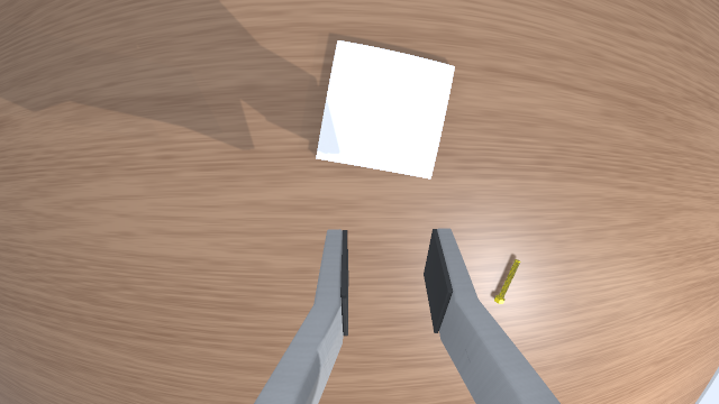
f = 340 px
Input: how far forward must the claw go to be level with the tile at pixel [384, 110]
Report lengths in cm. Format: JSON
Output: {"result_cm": 6.5}
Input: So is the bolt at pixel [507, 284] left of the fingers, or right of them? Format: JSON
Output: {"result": "right"}
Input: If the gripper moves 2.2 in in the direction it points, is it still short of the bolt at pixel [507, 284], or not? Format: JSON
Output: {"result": false}
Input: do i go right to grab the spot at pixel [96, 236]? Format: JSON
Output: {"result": false}
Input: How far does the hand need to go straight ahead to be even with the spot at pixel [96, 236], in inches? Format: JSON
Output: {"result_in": 1.5}
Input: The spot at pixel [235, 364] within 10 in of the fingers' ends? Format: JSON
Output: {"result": true}
